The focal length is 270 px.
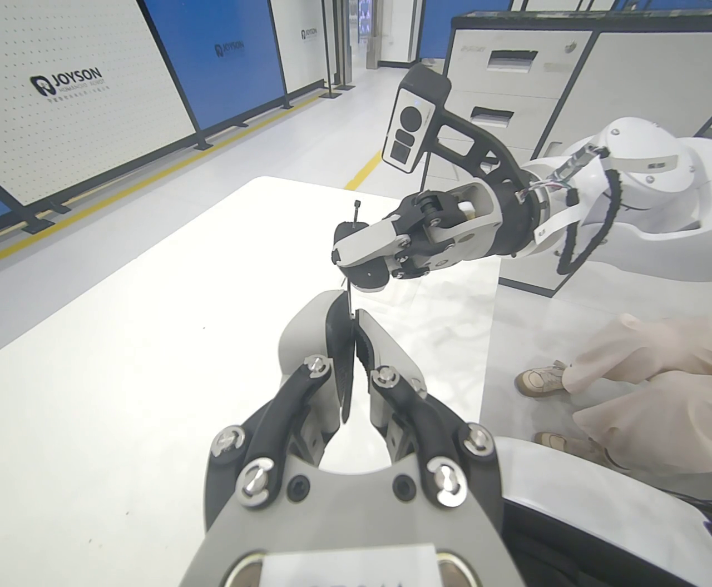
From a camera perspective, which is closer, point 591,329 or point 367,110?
point 591,329

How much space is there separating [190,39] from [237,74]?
41.1 cm

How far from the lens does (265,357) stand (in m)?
0.311

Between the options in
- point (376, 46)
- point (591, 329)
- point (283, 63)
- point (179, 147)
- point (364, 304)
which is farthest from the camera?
point (376, 46)

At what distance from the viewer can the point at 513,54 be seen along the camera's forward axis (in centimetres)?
66.1

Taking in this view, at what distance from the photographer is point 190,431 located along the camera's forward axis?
0.855ft

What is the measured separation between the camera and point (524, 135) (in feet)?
2.518

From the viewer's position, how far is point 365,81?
9.780 ft

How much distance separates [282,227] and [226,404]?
1.070 ft

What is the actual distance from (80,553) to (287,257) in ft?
1.295

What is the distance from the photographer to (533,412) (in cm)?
86.9

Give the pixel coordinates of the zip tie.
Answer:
[350, 300]

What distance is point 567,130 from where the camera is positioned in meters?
0.725

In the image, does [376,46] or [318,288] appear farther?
[376,46]

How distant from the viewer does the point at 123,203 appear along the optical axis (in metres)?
1.574

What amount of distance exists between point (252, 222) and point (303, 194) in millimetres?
130

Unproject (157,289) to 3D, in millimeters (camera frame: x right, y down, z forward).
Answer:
(-300, -32, 383)

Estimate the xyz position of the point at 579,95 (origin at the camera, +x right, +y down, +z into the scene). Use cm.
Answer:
(63.1, -59.9, 66.7)
